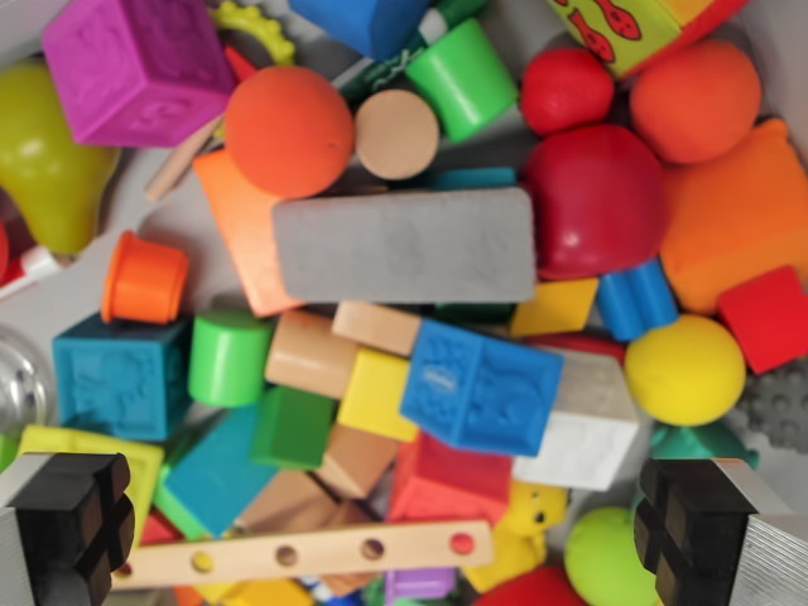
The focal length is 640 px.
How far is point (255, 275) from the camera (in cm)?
35.2
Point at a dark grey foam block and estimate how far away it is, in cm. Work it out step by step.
Pixel: (422, 246)
Opposite edges: (279, 255), (533, 243)
Apparent size = sqrt((533 - 279)^2 + (255 - 243)^2) = 254 px
Physical size: about 12.5 cm
Distance from the camera = focal length * physical size / apparent size = 640 * 12.5 / 254 = 31.5 cm
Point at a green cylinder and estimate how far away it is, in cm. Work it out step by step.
Pixel: (461, 75)
Opposite edges: (438, 42), (491, 122)
Apparent size = sqrt((491 - 438)^2 + (122 - 42)^2) = 96 px
Physical size: about 4.5 cm
Distance from the camera = focal length * physical size / apparent size = 640 * 4.5 / 96 = 30.0 cm
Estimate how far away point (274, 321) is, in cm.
37.0
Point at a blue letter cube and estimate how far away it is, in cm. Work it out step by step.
Pixel: (481, 392)
Opposite edges: (410, 374), (550, 412)
Apparent size = sqrt((550 - 410)^2 + (412 - 374)^2) = 145 px
Physical size: about 7.4 cm
Distance from the camera = focal length * physical size / apparent size = 640 * 7.4 / 145 = 32.7 cm
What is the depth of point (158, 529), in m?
0.373
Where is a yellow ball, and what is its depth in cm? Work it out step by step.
Pixel: (686, 369)
Opposite edges: (635, 398), (739, 348)
Apparent size = sqrt((739 - 635)^2 + (398 - 348)^2) = 115 px
Physical size: about 6.0 cm
Distance from the camera = focal length * physical size / apparent size = 640 * 6.0 / 115 = 33.4 cm
